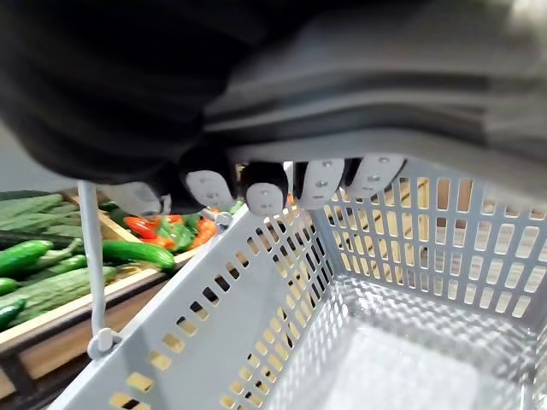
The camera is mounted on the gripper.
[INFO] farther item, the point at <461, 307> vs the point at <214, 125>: The point at <461, 307>
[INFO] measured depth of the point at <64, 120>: 55mm
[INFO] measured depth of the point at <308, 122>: 62mm
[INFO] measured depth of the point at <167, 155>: 70mm
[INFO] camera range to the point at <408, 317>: 291mm
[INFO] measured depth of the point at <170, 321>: 163mm
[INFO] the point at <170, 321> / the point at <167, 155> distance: 130mm
